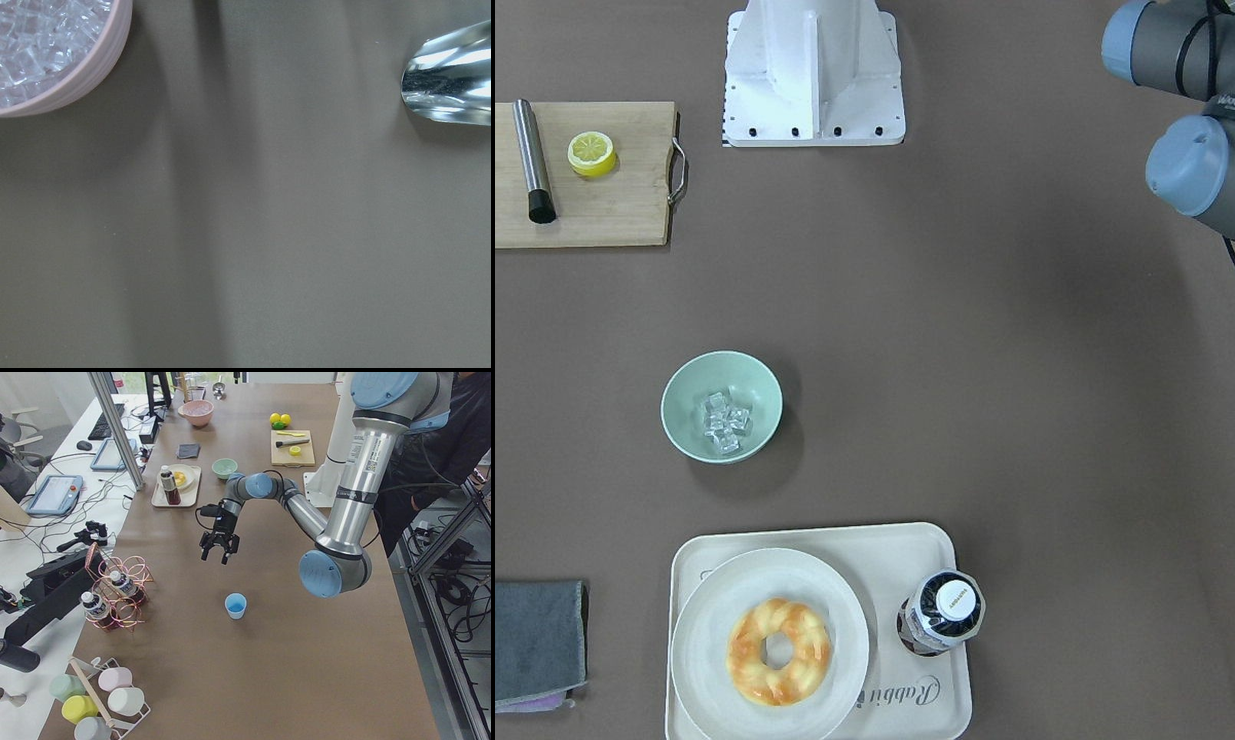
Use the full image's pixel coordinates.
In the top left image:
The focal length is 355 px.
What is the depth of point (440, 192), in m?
0.320
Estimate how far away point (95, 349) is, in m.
0.326
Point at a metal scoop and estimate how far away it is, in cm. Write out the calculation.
Pixel: (452, 76)
Edges: (446, 34), (446, 122)
Size in pixels = 122 - 34 = 88 px
True size ≈ 7.8 cm
Depth = focal length × true size / size in pixels = 355 × 7.8 / 88 = 31.5 cm
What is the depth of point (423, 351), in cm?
31.8
